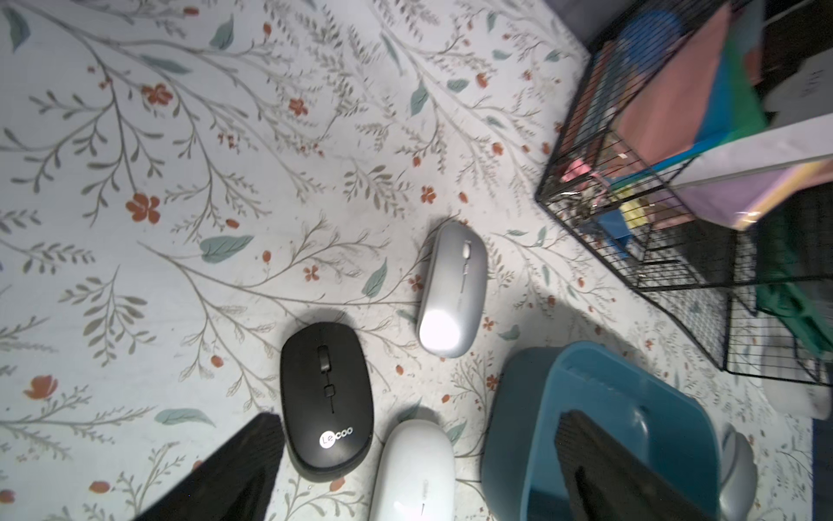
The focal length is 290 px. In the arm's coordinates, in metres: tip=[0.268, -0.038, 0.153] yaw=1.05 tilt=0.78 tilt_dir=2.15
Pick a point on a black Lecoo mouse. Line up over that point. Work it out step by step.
Black Lecoo mouse: at (327, 396)
Where the gripper would land: (345, 372)
Gap right in the image ≈ -0.011 m
Gap up in the image ≈ -0.012 m
Image right, in the arm's axes = (cos(yaw), sin(yaw)) = (cos(1.05), sin(1.05)) = (0.498, 0.867)
Image up, in the arm's axes = (-sin(yaw), cos(yaw)) = (-0.867, 0.498)
Move = gap right × image right + gap up × image up = -0.011 × (0.498, 0.867) + (-0.012) × (-0.867, 0.498) = (0.005, -0.016) m
Target = tip + move = (0.268, -0.038) + (0.005, -0.016) = (0.273, -0.054) m
Length of the move = √(0.005² + (-0.016)²) = 0.017 m
Lined up before moving (within 0.02 m)? 0.017 < 0.02, so yes
